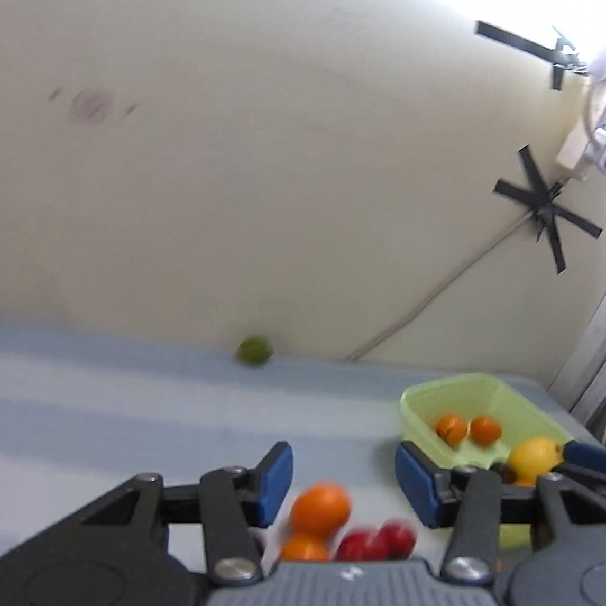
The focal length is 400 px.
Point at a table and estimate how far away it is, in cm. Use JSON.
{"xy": [77, 419], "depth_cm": 23.6}
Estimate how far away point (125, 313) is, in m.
0.341
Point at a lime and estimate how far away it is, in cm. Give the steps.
Location: (253, 350)
Edge pixels: (243, 340), (265, 363)
Apparent size = sqrt((265 - 243)^2 + (363 - 340)^2) = 32 px
Actual size ≈ 3.3 cm
Distance = focal length * actual size / apparent size = 400 * 3.3 / 32 = 41.2 cm
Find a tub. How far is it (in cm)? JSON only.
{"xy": [486, 402], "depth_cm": 41.2}
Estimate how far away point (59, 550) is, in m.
0.053
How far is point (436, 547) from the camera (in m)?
0.256
